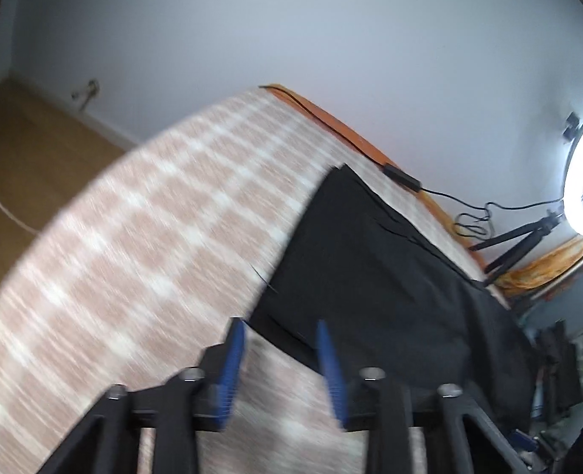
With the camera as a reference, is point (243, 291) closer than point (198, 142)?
Yes

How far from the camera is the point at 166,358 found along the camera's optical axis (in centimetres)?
10.5

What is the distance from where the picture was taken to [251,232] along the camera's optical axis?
0.173 meters

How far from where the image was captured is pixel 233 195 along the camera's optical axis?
18.4 centimetres

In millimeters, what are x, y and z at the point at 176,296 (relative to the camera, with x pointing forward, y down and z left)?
(125, 30, 60)

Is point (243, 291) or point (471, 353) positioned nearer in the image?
point (243, 291)

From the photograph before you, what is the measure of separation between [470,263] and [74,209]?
522 mm

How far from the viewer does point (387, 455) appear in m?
0.041

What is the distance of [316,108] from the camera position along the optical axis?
14.70 inches

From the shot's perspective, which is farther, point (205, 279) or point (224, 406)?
point (205, 279)

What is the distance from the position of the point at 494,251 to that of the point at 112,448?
580 mm

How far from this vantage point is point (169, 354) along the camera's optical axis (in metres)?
0.107

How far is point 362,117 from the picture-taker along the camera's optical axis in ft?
1.230

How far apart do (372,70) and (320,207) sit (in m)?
0.262

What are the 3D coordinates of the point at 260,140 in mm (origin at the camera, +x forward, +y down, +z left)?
(241, -94, 29)

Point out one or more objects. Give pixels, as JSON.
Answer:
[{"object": "black cable", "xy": [401, 174]}, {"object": "tripod", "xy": [529, 242]}]

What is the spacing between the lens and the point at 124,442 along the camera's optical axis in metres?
0.043

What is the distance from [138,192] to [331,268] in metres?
0.144
